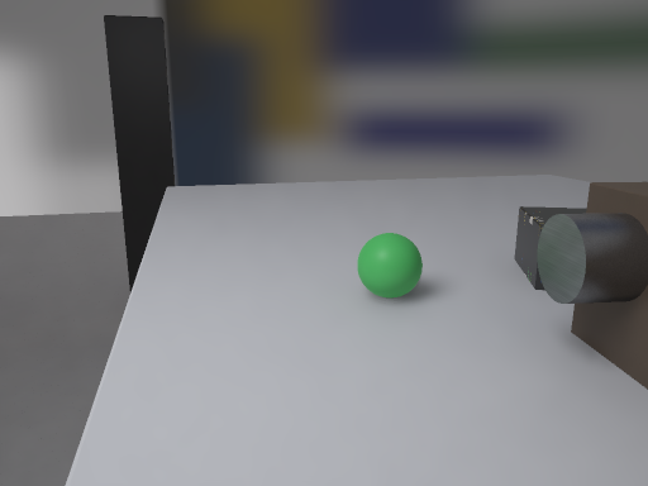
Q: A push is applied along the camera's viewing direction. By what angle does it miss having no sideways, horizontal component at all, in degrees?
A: 76
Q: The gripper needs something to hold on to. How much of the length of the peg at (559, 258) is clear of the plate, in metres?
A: 0.03
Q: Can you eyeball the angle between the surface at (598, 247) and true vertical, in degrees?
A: 29
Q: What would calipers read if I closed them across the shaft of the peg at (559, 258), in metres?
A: 0.04
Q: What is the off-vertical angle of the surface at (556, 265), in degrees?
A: 0
